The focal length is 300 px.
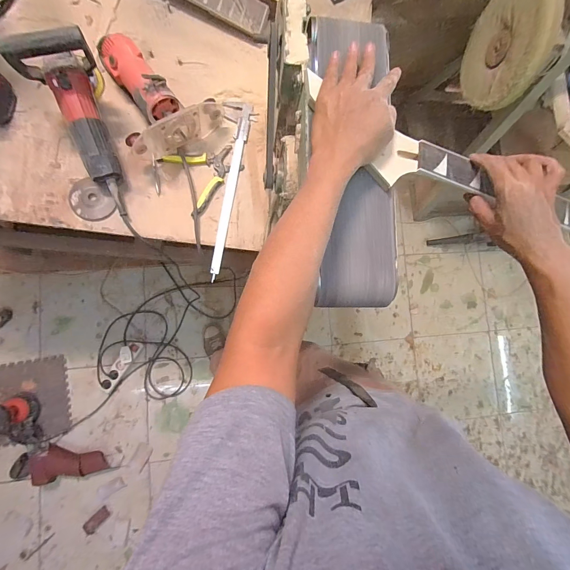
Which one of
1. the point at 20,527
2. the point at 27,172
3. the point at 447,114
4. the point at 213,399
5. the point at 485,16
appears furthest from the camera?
the point at 447,114

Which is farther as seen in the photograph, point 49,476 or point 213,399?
point 49,476

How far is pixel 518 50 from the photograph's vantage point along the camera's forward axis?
2.287 feet

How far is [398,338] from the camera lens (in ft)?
4.518

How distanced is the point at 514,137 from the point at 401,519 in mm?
1791

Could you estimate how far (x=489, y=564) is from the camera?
0.593ft

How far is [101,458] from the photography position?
1.146 meters

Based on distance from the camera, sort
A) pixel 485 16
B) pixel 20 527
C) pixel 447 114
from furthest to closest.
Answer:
pixel 447 114, pixel 20 527, pixel 485 16

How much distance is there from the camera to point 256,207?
2.130ft

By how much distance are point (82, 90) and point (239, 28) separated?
14.31 inches

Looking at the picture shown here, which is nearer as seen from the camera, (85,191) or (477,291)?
(85,191)

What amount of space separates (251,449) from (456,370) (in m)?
1.486

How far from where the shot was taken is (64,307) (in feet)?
3.925

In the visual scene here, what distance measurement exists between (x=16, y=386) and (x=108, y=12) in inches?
49.92

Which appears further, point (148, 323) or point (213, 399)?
point (148, 323)

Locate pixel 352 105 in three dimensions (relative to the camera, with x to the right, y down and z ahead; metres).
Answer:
(0.080, -0.213, 0.354)

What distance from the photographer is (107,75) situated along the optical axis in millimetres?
624

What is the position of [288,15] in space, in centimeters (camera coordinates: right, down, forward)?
(0.4, -37.3, 41.3)

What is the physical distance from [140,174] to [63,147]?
0.161 m

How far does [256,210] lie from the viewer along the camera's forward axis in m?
0.649

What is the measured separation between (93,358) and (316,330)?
3.037 ft

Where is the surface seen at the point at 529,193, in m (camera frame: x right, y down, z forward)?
(0.303, -0.114, 0.370)

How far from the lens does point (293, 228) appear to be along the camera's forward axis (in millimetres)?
299
